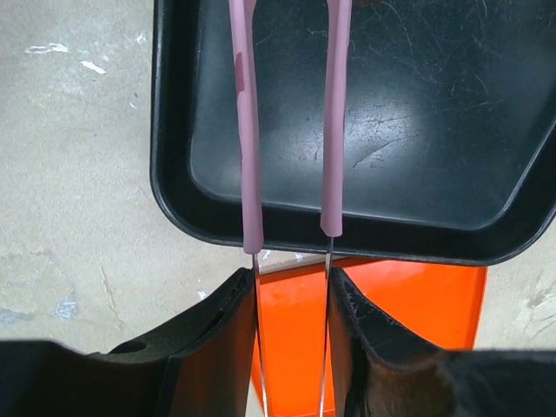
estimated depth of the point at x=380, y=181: 22.4 cm.
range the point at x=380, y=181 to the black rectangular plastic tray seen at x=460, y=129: 5.5 cm.
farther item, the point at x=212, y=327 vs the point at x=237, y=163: The point at x=237, y=163.
